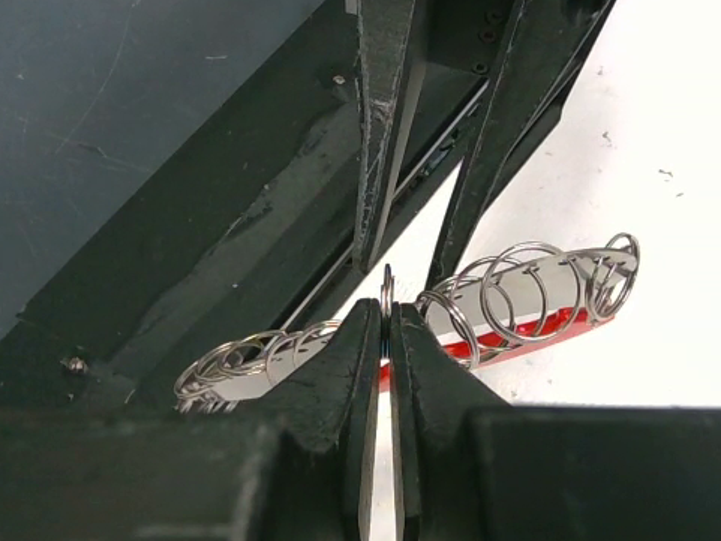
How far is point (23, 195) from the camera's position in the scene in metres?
0.40

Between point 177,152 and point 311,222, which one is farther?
point 177,152

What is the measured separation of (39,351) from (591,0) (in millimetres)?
351

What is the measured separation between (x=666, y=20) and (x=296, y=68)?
10.23 inches

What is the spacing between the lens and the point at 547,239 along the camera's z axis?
34.4 cm

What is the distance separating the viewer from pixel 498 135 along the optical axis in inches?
5.53

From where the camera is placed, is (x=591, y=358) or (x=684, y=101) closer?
(x=591, y=358)

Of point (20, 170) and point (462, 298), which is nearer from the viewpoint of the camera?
point (462, 298)

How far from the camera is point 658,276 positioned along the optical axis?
32.8 cm

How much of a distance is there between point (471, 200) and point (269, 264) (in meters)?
0.23

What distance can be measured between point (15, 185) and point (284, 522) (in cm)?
43.0

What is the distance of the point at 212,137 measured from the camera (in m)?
0.40

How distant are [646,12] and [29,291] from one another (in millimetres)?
448

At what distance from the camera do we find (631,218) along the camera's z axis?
1.121ft

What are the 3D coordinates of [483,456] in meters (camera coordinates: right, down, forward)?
(0.007, 0.011, 0.035)

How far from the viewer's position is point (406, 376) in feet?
0.31

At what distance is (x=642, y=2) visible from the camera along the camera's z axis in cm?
39.6

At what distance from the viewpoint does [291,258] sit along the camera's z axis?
36.0 centimetres

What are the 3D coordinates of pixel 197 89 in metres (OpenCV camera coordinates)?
(-0.114, -0.127, 0.413)

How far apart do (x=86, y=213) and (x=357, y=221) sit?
11.50 inches

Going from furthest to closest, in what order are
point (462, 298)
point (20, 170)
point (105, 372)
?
point (20, 170) > point (105, 372) > point (462, 298)

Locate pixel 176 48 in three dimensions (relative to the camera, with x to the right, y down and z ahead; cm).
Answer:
(-13.4, -16.1, 42.9)

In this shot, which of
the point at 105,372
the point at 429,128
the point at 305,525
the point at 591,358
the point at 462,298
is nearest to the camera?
the point at 305,525
